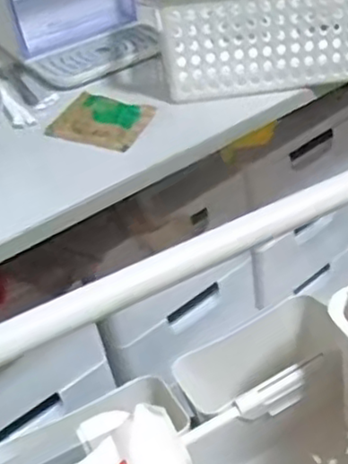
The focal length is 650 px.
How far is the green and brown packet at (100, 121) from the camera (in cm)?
66.6
